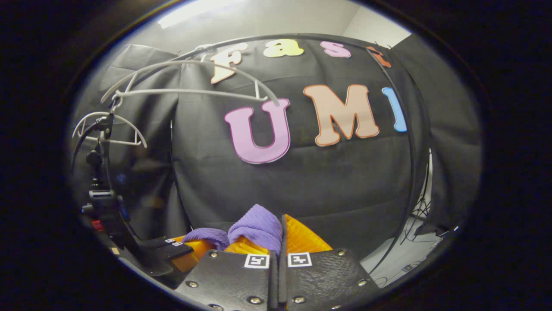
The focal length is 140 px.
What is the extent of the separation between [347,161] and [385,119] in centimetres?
35.1

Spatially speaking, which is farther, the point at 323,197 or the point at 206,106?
the point at 206,106

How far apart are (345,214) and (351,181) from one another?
17.5cm

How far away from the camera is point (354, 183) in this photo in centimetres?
52.3

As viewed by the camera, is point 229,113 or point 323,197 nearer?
point 323,197

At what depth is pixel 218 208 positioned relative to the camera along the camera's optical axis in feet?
1.85

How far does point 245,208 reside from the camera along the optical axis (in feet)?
1.83

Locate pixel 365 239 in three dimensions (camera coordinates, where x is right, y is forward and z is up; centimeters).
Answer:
(47.2, 49.3, -48.8)

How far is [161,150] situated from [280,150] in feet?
1.83

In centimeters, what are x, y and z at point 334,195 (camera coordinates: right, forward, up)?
(24.6, 52.9, -17.8)

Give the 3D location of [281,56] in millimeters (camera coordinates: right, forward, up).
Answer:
(25, 572, 656)

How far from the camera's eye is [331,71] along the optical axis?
0.54 metres

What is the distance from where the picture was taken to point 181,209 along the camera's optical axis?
504mm

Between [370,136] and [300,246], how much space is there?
0.63 meters

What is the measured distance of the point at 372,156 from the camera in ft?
1.71

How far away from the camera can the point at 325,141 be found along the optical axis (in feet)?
1.77

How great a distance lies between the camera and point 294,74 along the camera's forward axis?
554mm

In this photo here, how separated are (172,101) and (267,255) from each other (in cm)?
79.7

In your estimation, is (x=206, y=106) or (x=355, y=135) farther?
(x=206, y=106)

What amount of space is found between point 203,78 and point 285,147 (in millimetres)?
678

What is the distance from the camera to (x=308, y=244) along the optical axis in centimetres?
8.2
